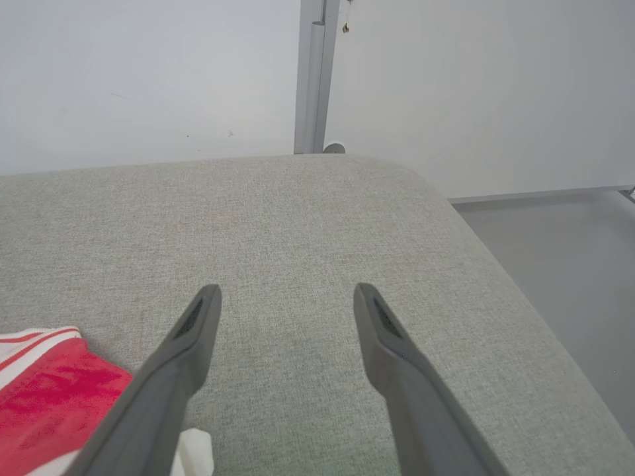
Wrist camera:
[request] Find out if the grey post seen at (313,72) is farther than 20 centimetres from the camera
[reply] Yes
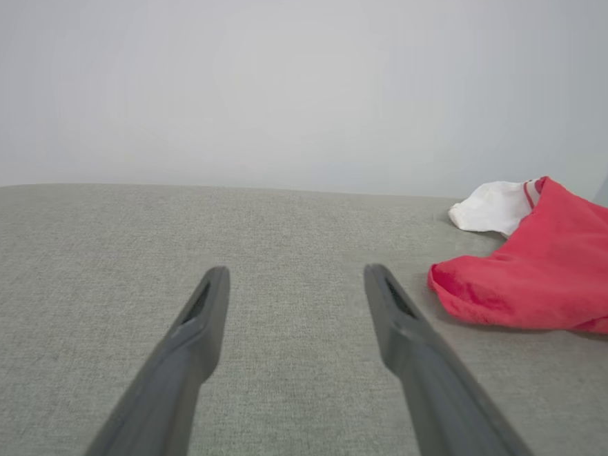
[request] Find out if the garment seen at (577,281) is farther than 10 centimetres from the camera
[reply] Yes
